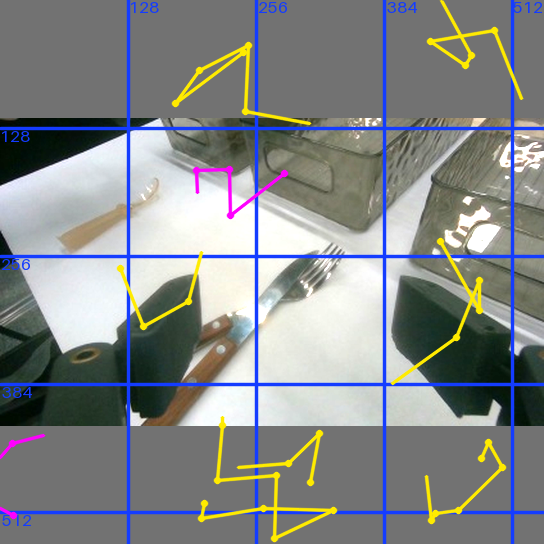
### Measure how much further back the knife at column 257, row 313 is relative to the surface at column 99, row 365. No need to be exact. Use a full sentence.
Relative to the surface at column 99, row 365, the knife at column 257, row 313 is further back by 15 cm.

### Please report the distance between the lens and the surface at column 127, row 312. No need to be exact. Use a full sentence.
The photo places the surface at column 127, row 312 at a depth of 23 cm.

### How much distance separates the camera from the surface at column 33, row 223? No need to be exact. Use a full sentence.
The camera depth at the surface at column 33, row 223 is 34 cm.

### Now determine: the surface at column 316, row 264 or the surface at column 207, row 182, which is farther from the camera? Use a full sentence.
Of the surface at column 316, row 264 and the surface at column 207, row 182, the more remote from the camera is the surface at column 207, row 182.

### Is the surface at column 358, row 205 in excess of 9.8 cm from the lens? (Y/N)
Y.

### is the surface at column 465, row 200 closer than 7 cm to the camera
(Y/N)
N.

